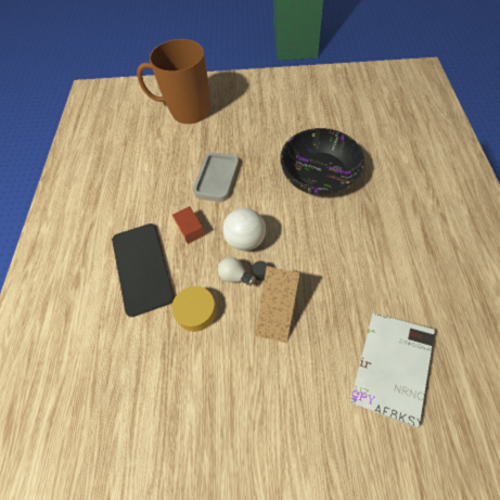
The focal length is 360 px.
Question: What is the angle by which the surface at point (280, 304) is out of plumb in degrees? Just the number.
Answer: 52

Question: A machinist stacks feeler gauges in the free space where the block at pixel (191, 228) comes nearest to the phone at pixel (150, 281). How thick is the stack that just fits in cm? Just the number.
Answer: 3.2

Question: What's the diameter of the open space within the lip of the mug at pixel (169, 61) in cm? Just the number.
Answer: 9.4

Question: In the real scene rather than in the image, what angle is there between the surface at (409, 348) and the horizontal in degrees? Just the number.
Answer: 10

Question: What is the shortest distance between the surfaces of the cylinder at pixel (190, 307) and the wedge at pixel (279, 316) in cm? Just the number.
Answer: 6.3

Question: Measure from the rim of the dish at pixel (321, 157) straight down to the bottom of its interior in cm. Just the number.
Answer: 3.8

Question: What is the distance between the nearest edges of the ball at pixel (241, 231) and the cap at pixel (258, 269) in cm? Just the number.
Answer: 2.1

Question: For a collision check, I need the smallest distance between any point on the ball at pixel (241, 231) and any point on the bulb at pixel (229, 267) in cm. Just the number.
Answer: 1.5

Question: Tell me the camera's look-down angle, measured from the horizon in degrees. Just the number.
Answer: 60

